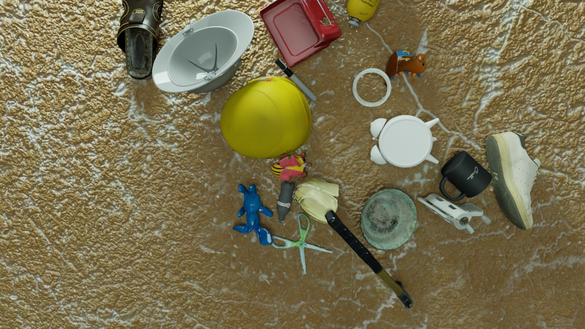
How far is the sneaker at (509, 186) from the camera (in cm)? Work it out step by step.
Edge pixels: (508, 131), (528, 229)
Actual size parallel to the image plane ≈ 24.1 cm
Size in pixels = √((528 - 508)² + (229 - 131)²) = 100 px
Focal length ≈ 420 px
Depth = focal length · actual size / size in pixels = 420 · 24.1 / 100 = 101.2 cm
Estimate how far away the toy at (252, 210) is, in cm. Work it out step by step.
Edge pixels: (239, 184), (272, 243)
Actual size parallel to the image plane ≈ 17.7 cm
Size in pixels = √((272 - 239)² + (243 - 184)²) = 68 px
Depth = focal length · actual size / size in pixels = 420 · 17.7 / 68 = 109.3 cm
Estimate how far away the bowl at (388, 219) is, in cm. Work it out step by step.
Edge pixels: (388, 188), (388, 250)
Actual size parallel to the image plane ≈ 15.6 cm
Size in pixels = 250 - 188 = 62 px
Depth = focal length · actual size / size in pixels = 420 · 15.6 / 62 = 105.7 cm
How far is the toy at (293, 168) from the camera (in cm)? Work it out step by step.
Edge pixels: (272, 173), (311, 163)
Actual size parallel to the image plane ≈ 10.2 cm
Size in pixels = √((311 - 272)² + (173 - 163)²) = 40 px
Depth = focal length · actual size / size in pixels = 420 · 10.2 / 40 = 107.1 cm
